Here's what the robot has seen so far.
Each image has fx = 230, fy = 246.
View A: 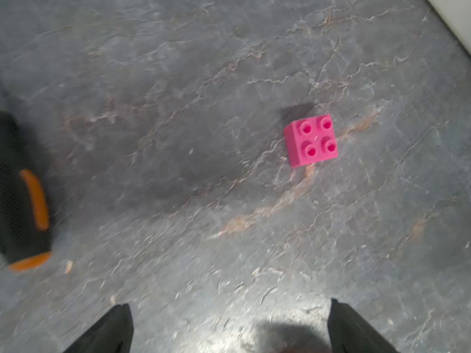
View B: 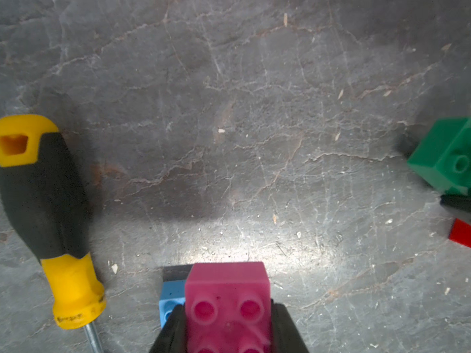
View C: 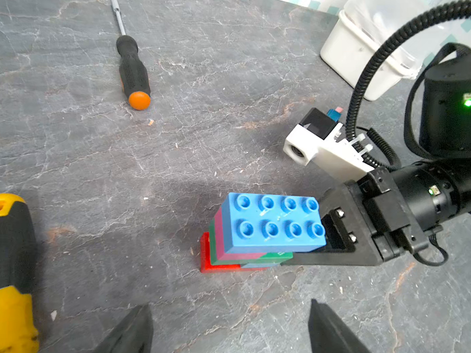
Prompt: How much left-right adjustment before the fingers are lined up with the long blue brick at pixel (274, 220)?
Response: 1.2 inches right

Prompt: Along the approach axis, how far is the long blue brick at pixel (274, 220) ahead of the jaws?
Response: 2.2 inches

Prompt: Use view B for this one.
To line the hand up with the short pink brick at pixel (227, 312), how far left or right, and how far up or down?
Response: 0.0 inches right; 0.6 inches up

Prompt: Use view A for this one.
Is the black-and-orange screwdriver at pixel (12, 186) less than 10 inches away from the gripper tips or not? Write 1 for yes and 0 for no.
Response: 1

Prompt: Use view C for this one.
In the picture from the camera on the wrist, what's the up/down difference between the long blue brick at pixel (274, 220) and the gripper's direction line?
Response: 0.4 inches up

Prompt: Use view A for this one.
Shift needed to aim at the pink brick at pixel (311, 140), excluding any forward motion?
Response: 2.2 inches right; 2.0 inches up

